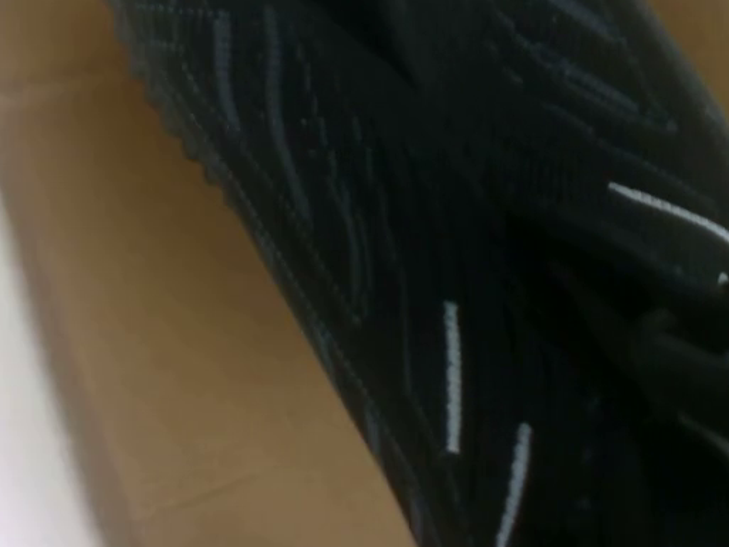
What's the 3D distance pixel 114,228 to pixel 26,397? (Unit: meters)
0.065m

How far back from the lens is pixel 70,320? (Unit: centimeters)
29.5cm

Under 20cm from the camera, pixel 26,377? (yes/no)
no

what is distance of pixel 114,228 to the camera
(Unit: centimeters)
30.3cm

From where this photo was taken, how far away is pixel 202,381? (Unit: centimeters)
29.9cm

